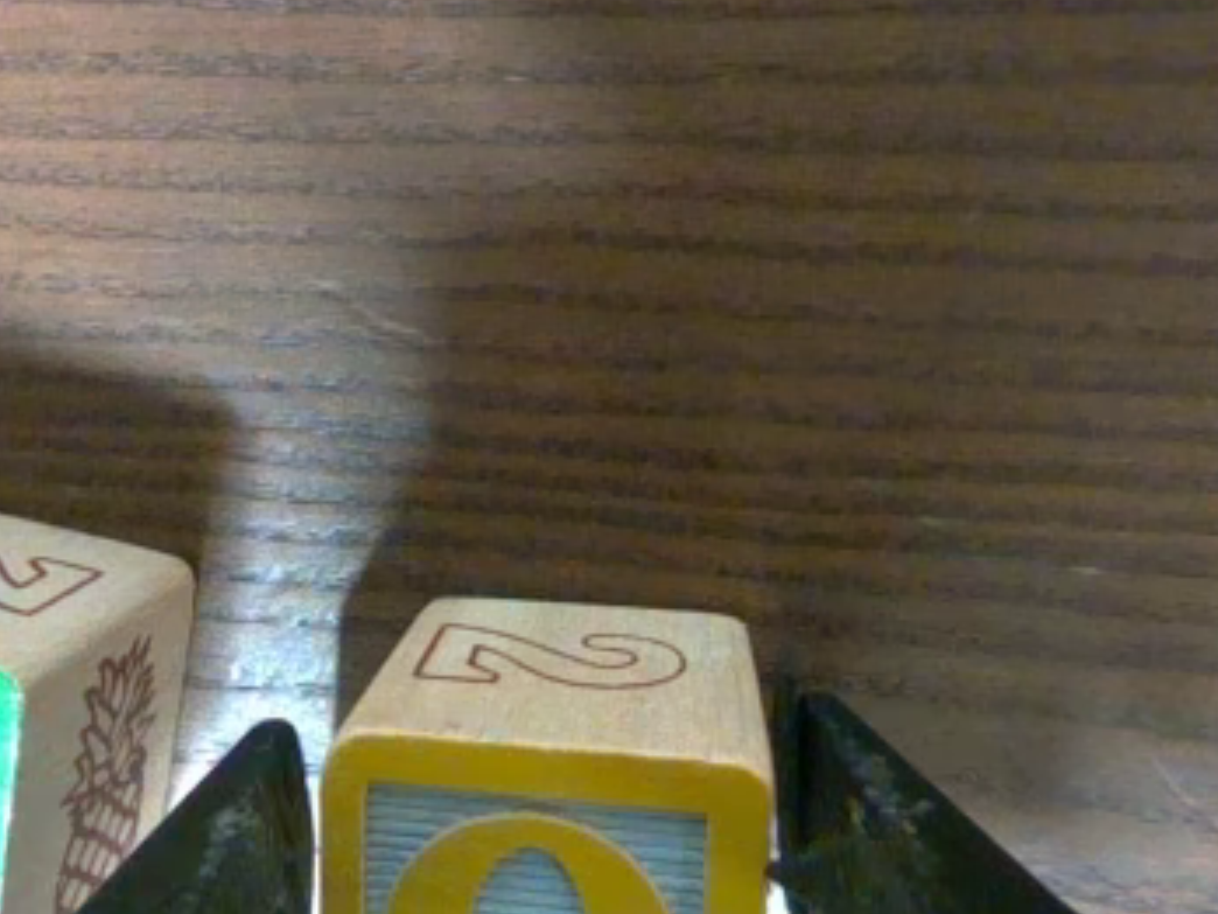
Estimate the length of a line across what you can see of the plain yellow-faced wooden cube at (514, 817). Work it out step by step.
True span ~ 2.9 cm
Opposite edges: (323, 817), (768, 817)
Span in the image = 768 - 323 = 445 px
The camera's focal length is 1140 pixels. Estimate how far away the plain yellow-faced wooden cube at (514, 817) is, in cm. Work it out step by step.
Distance from the camera = focal length * true span / span in the image = 1140 * 2.9 / 445 = 7.4 cm
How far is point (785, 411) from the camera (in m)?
0.098
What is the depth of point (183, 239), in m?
0.103
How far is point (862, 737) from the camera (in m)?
0.084
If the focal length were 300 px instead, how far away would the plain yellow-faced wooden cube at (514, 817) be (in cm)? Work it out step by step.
Distance from the camera = focal length * true span / span in the image = 300 * 2.9 / 445 = 2.0 cm
